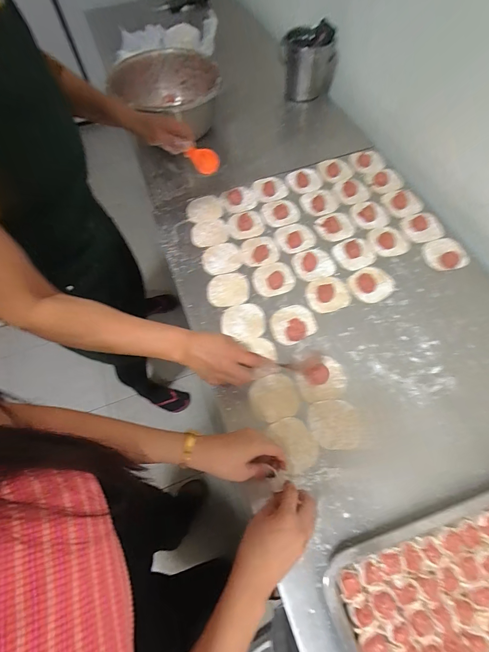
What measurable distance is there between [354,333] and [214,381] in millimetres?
281

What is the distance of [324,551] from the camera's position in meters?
0.44

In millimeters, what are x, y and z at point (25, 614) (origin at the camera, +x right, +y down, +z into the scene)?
(-121, 160, 174)

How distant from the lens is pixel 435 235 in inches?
26.55

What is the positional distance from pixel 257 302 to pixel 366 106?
102.5 centimetres

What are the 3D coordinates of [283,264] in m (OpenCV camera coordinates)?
(0.082, -0.130, 0.666)

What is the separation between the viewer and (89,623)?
194mm

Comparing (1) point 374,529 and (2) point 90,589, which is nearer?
(2) point 90,589

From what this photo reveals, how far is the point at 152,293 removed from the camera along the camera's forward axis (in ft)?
5.51

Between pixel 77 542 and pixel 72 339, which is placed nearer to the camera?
pixel 77 542

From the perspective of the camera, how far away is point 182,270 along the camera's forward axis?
66.5 cm

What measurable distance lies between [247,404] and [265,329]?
0.475ft

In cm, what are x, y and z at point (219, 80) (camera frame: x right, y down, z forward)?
(-6.2, -61.0, 78.1)

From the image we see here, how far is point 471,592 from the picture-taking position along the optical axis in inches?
15.35

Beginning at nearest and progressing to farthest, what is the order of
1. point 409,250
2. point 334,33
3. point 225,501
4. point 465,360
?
point 465,360, point 409,250, point 334,33, point 225,501

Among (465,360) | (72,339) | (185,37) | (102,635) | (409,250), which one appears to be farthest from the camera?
(185,37)

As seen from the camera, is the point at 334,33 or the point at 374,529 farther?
the point at 334,33

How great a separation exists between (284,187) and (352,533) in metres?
0.71

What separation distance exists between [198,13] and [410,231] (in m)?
1.17

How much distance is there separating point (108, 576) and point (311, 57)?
1093 mm

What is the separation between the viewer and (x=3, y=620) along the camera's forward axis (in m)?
0.17

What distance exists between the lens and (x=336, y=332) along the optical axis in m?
0.59

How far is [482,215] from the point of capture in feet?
2.35
